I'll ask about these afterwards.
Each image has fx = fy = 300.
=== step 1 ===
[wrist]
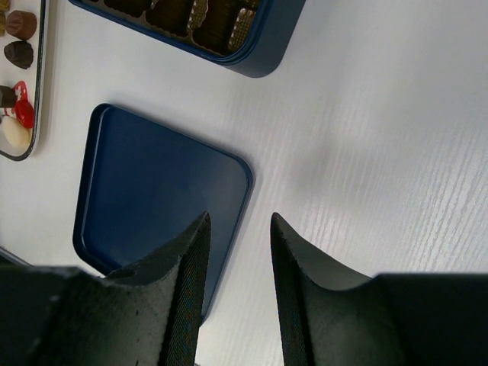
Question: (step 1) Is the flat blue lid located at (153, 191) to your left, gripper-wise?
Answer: yes

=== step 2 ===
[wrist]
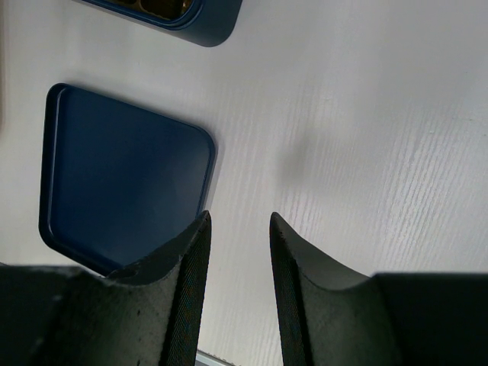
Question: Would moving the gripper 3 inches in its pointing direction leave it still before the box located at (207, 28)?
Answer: yes

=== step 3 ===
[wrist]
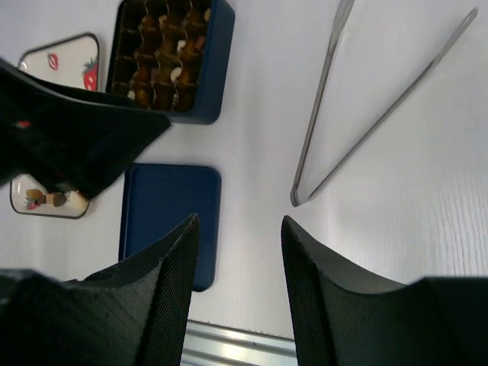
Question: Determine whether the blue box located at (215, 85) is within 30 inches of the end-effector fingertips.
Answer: yes

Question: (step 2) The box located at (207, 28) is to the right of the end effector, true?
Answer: no

